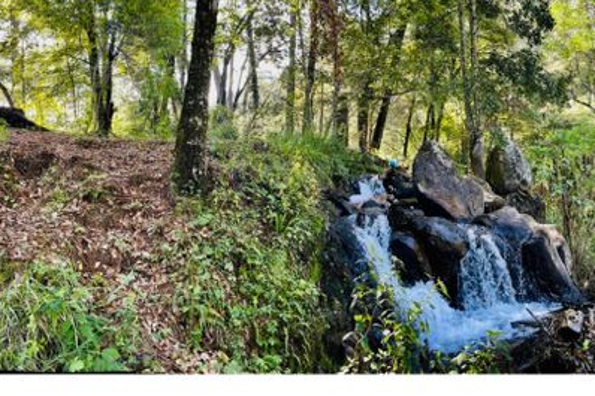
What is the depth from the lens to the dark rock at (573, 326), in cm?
288.6
